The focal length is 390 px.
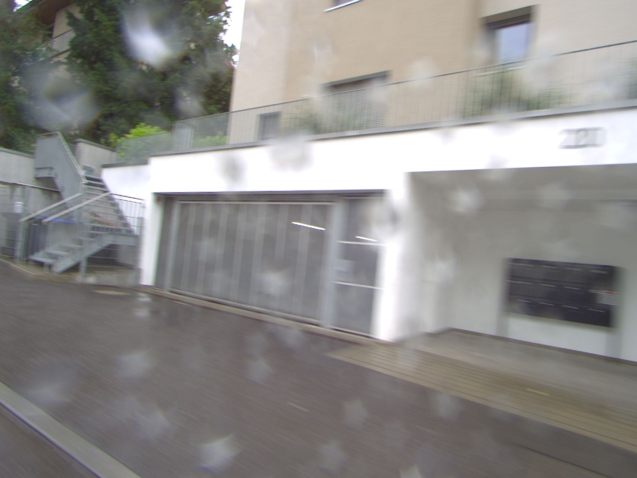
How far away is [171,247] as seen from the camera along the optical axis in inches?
394

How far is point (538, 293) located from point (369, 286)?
318 centimetres

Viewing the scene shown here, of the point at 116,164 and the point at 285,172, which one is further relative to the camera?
the point at 116,164

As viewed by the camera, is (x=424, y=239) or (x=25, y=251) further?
(x=25, y=251)

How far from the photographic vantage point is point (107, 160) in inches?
565

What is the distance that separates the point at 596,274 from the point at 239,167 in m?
6.93

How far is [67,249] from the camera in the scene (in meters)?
10.2

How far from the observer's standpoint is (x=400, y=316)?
6111 millimetres

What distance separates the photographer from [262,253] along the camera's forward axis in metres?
8.08

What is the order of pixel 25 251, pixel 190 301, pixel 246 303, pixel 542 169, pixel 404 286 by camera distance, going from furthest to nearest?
1. pixel 25 251
2. pixel 190 301
3. pixel 246 303
4. pixel 404 286
5. pixel 542 169

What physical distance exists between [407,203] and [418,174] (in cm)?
46

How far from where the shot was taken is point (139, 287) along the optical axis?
10.1m

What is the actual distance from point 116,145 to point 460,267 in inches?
512

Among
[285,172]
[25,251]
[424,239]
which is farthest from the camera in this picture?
[25,251]

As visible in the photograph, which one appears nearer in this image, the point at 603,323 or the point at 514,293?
the point at 603,323

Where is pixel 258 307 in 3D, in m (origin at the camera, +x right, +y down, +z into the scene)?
(-1.19, 1.33, 7.99)

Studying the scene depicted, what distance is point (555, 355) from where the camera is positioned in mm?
6389

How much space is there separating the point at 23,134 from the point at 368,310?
543 inches

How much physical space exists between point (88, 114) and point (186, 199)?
30.7 feet

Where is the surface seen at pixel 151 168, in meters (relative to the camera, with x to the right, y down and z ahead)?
(-4.24, -1.72, 10.33)

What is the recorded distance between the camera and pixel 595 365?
5.94m

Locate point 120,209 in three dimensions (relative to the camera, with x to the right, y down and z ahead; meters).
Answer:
(-4.76, -0.67, 9.83)

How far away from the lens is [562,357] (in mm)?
6317
